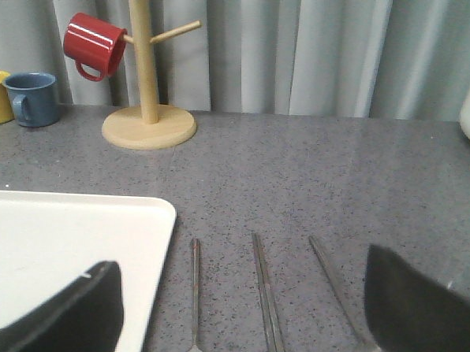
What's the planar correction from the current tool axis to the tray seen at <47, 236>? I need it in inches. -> left 8.2 in, down 5.2 in
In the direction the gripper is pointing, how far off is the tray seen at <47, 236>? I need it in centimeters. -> 26.9 cm
